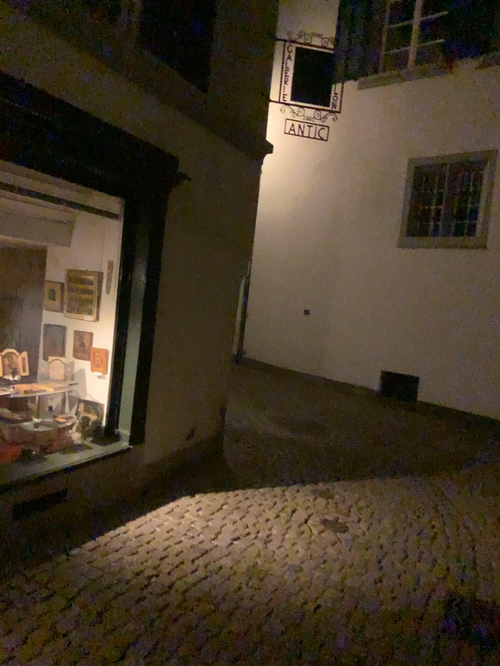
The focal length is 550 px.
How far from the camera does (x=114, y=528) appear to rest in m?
3.46

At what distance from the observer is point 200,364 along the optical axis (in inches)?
186

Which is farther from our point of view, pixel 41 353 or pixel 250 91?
pixel 250 91

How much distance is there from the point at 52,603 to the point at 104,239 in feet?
7.80

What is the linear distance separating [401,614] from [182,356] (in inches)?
94.9

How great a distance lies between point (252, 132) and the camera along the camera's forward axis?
16.2ft

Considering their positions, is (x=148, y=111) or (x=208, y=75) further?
(x=208, y=75)

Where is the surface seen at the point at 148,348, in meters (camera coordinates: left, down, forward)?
(0.72, 0.16, 3.99)

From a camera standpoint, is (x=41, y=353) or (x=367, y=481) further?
(x=367, y=481)

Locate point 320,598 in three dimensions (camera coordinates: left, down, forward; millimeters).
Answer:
(-386, 1477, 3004)

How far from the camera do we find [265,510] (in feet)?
13.4

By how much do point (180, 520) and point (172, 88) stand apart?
296 centimetres

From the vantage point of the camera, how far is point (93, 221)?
3994 mm

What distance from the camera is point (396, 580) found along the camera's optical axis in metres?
3.33

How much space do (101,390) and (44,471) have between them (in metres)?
0.84

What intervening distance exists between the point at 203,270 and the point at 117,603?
104 inches

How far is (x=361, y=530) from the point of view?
396cm

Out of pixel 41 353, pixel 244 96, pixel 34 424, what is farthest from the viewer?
pixel 244 96

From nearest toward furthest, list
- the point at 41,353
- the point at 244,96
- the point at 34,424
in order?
the point at 34,424 < the point at 41,353 < the point at 244,96

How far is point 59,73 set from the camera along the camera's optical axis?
2.99 meters

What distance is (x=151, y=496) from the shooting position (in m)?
4.02

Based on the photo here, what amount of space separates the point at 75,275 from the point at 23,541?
1882mm

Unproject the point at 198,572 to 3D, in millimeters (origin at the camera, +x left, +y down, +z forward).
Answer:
(284, 1370, 3080)
